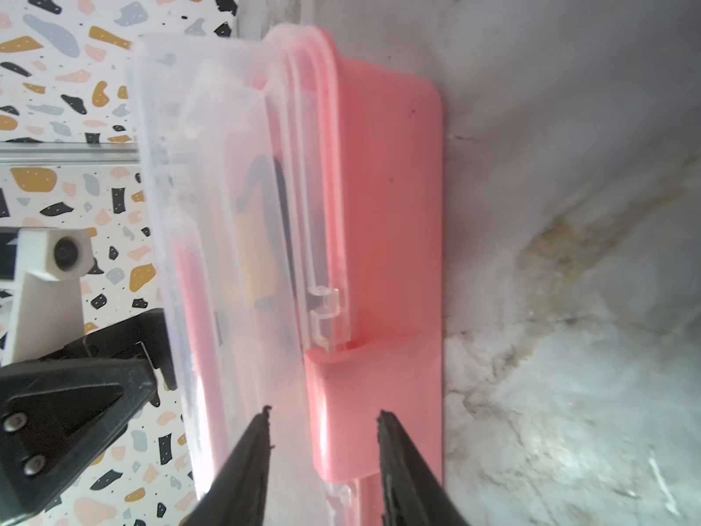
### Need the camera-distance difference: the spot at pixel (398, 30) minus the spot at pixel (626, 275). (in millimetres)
57 mm

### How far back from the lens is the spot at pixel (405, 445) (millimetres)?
79 mm

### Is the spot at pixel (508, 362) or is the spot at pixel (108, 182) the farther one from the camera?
the spot at pixel (108, 182)

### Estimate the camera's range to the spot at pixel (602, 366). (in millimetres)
113 mm

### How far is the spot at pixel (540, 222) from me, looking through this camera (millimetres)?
121 mm

